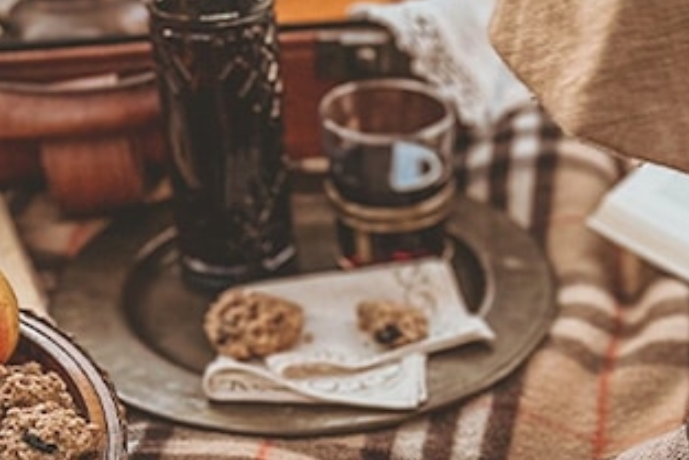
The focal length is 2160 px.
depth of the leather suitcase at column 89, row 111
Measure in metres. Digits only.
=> 1.25
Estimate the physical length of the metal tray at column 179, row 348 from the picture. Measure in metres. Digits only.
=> 0.28
